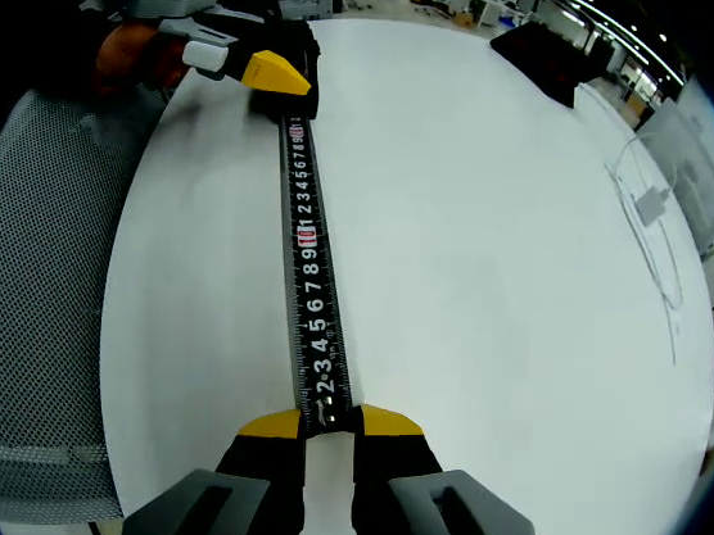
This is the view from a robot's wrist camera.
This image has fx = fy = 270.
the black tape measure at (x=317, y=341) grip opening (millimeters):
22
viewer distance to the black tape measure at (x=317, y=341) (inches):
4.6
